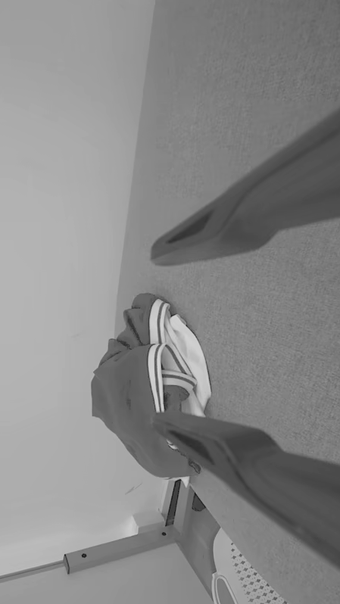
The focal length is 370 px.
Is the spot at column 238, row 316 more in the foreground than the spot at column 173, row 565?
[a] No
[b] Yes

b

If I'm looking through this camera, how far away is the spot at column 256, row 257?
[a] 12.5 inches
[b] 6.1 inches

a

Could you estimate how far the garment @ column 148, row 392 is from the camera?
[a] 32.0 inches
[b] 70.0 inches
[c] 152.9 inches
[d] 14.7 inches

d

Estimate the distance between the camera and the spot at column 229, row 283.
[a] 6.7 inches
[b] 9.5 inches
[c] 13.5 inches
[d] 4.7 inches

c

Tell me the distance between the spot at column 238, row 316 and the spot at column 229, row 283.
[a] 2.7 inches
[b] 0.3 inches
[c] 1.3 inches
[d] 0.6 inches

c

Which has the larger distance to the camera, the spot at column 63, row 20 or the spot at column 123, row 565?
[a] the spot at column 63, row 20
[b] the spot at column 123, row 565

b

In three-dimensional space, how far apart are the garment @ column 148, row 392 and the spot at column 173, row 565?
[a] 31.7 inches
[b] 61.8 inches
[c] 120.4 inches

a

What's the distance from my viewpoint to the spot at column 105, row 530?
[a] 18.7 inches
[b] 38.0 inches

b

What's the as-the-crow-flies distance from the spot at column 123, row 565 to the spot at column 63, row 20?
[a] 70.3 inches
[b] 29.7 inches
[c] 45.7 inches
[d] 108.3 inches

c

